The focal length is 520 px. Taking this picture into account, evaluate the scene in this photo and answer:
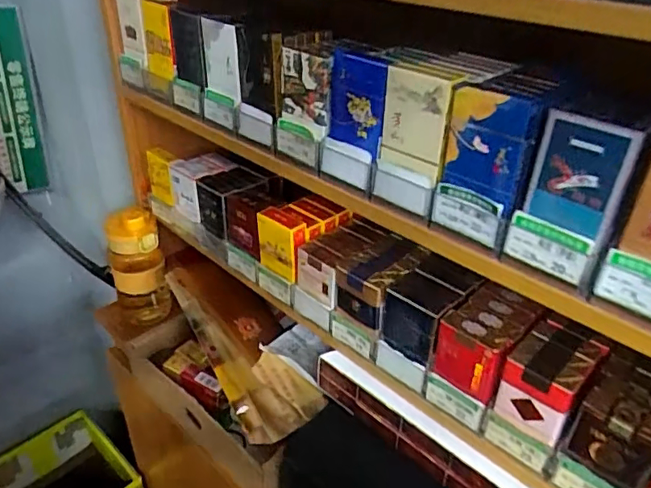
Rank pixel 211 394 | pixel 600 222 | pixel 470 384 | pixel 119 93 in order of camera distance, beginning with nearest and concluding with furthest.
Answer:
pixel 600 222 < pixel 470 384 < pixel 211 394 < pixel 119 93

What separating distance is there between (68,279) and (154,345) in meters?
0.413

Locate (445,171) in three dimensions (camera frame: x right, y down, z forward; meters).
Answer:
(0.091, -0.055, 0.392)

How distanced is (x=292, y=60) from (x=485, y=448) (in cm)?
38.2

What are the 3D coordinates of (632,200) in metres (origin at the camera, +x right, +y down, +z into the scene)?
(0.181, -0.025, 0.307)

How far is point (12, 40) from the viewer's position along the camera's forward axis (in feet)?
2.562

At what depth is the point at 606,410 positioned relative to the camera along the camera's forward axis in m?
0.367

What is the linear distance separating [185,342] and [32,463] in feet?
2.167

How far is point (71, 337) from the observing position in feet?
3.623

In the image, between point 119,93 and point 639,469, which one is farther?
point 119,93

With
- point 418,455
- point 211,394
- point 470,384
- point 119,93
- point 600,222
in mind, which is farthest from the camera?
point 119,93

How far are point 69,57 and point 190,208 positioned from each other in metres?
0.311

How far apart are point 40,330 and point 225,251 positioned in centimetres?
60.9

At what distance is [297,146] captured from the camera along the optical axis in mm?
496

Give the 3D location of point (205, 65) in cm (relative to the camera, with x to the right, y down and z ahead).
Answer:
(-13.6, -20.1, 58.8)

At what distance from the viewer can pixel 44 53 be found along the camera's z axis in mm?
794

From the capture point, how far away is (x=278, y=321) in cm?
74.4

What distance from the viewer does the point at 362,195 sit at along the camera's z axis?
0.459m

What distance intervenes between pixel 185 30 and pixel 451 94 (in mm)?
349

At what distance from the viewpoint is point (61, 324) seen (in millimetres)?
1073

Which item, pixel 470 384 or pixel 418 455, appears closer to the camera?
pixel 470 384

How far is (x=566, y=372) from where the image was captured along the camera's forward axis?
1.295ft
